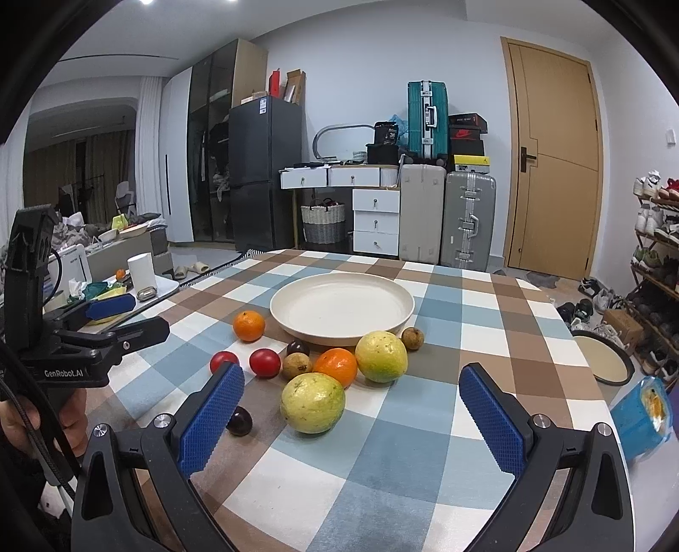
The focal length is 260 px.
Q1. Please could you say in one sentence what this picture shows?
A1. It shows a gripper's view of assorted fruit and a plate on a checked tablecloth in a lived-in room.

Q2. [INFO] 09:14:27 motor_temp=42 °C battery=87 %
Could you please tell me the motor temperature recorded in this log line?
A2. The motor temperature recorded is 42 °C.

Q3. How far does the empty cream plate at (342, 309) sit from the spot at pixel (317, 181)?
A3. roughly 206.3 centimetres

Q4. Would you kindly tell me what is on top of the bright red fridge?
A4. The fridge is actually dark grey or black, and a red object and some brown items are on top of it.

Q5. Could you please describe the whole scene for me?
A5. A table with a checked cloth in blue, brown and white holds an empty cream plate with several fruits in front of it, and dark gripper jaws with blue pads reach in from the bottom. Another gripper, held by a hand, is on the left. Behind the table are a dark fridge, white drawers, suitcases, a wooden door and a rack of shoes.

Q6. Depth check: which is nearer the camera, the spot at pixel (321, 209) or the spot at pixel (144, 394)?
A6. The spot at pixel (144, 394), it seems.

